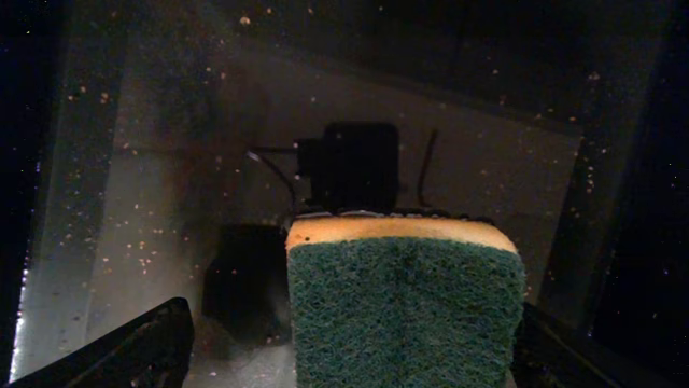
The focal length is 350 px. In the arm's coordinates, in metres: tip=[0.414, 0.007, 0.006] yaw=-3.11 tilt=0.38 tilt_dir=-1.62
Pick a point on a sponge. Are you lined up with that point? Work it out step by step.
Sponge: pixel (407, 283)
Going straight down, the gripper lands at: (342, 318)
Error right in the image ≈ 0.014 m
Error up in the image ≈ 0.014 m
Image right, in the arm's axes = (cos(yaw), sin(yaw)) = (cos(-3.11), sin(-3.11)) = (-1.000, -0.032)
Image up, in the arm's axes = (-sin(yaw), cos(yaw)) = (0.032, -1.000)
Move = error right × image right + error up × image up = 0.014 × (-1.000, -0.032) + 0.014 × (0.032, -1.000) = (-0.014, -0.014) m
Goal = tip + move = (0.414, 0.007) + (-0.014, -0.014) = (0.400, -0.007) m
Length of the move = √((-0.014)² + (-0.014)²) = 0.01980 m
Lined up (within 0.02 m)? 0.01980 < 0.02, so yes
